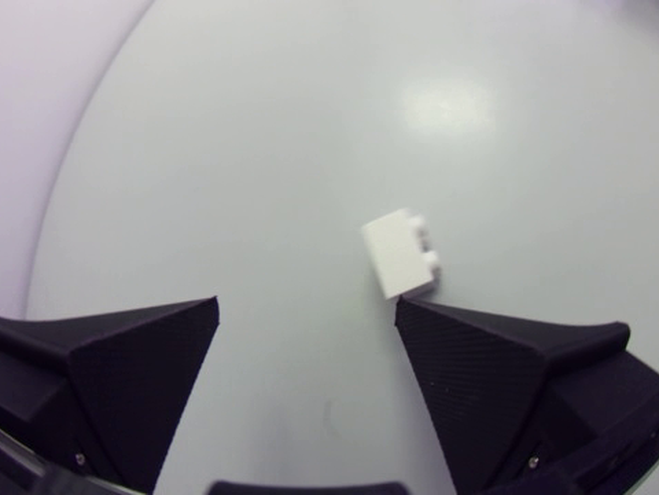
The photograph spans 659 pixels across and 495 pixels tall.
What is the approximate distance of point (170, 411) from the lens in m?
0.074

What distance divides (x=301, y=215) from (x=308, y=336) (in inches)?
2.65

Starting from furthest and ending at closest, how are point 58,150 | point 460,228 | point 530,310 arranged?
point 58,150, point 460,228, point 530,310

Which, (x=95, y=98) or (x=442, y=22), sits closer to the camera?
(x=442, y=22)

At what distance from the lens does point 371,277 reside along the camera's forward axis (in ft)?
0.504

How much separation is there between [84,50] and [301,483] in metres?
0.709

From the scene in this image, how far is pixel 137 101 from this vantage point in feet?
0.995

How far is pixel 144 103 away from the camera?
11.50 inches

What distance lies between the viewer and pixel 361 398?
0.461ft

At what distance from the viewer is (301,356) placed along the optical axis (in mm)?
157

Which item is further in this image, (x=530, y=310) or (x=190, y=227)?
(x=190, y=227)

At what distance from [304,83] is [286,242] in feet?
0.385

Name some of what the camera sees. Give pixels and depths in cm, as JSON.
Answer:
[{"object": "single white brick", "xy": [402, 257], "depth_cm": 11.9}]

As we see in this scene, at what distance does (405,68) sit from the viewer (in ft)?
0.569

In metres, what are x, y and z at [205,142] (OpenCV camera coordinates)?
(-0.099, -0.083, 0.226)

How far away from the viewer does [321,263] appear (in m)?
0.165

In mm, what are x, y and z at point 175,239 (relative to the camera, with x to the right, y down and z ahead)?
(-114, -4, 212)

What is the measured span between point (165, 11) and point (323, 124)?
19.03 inches
